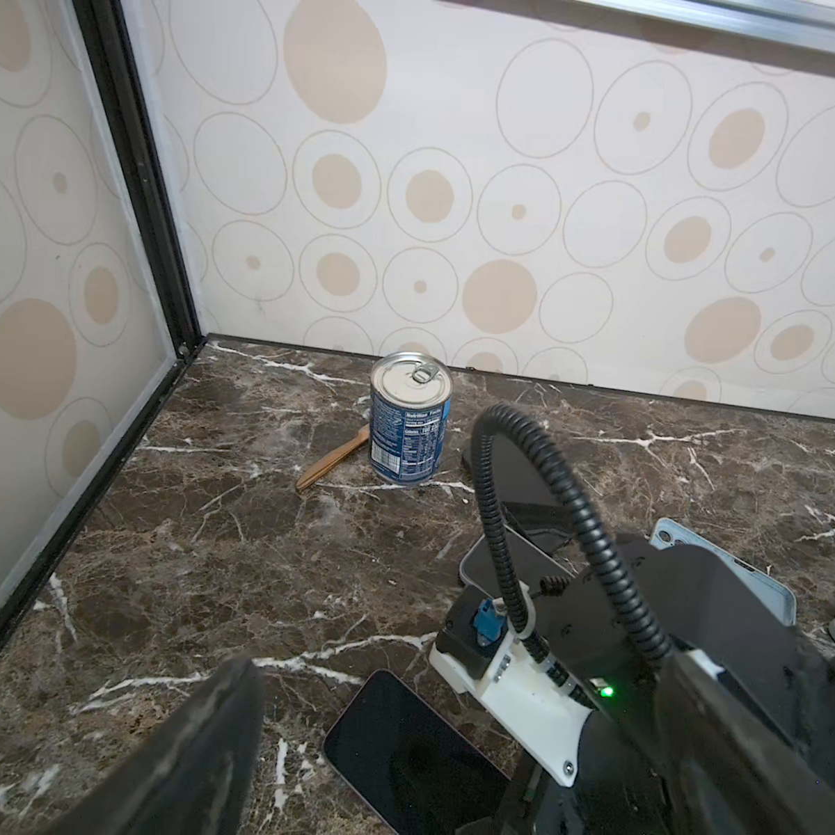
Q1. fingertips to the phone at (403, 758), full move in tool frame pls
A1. Go 35 mm to the left, 273 mm down and 140 mm forward.

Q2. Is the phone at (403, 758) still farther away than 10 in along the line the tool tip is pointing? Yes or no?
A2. No

